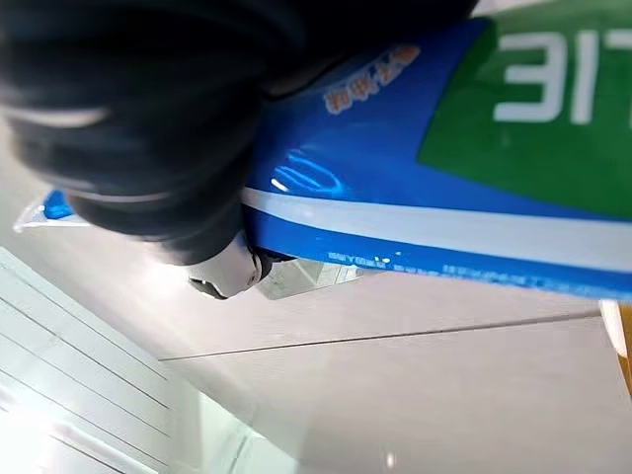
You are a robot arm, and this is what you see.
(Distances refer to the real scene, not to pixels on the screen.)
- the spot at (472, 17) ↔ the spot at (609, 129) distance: 3 cm
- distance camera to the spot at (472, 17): 6 cm
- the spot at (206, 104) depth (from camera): 7 cm
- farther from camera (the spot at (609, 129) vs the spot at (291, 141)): the spot at (291, 141)
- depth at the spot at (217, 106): 7 cm
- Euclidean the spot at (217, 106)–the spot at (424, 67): 4 cm
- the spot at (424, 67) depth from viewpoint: 6 cm
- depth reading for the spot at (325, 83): 8 cm
